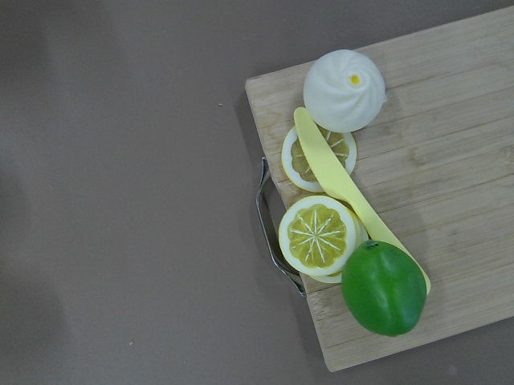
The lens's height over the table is 30.8 cm.
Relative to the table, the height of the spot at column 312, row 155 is 2.4 cm.
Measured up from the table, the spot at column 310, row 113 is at 3.1 cm.
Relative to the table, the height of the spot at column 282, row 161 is 1.6 cm.
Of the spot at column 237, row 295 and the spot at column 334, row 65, the spot at column 334, row 65 is higher.
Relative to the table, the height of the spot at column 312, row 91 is 4.3 cm.
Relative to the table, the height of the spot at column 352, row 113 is 4.8 cm.
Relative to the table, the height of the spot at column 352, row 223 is 3.0 cm.
